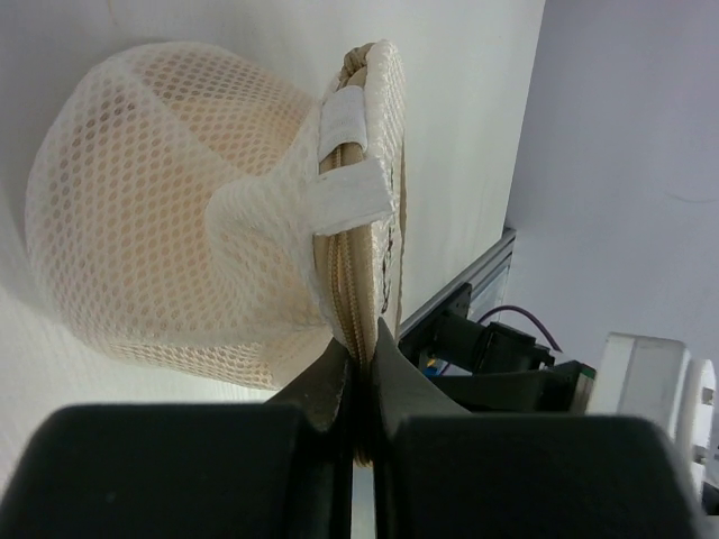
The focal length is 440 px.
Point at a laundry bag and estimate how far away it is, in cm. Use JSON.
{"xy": [196, 221], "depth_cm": 16.5}
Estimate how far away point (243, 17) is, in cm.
22.7
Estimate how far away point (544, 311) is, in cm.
83.6
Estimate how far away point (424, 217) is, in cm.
47.6
